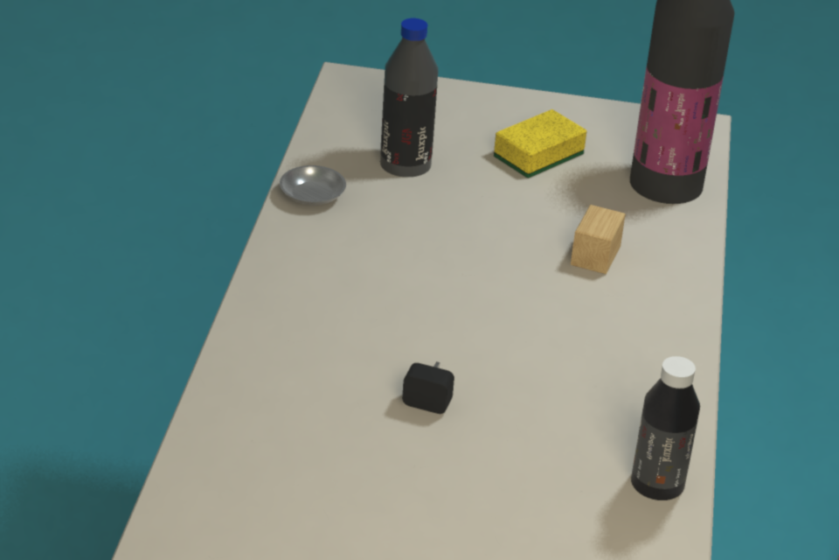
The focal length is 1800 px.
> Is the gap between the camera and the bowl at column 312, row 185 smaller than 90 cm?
no
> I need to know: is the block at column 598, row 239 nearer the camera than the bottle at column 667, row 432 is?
no
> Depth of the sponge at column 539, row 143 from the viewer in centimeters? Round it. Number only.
214
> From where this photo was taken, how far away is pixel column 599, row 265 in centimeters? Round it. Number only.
198
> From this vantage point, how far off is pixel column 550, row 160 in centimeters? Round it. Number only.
215
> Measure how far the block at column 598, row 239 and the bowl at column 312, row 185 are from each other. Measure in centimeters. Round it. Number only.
35
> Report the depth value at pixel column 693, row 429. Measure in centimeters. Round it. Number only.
166
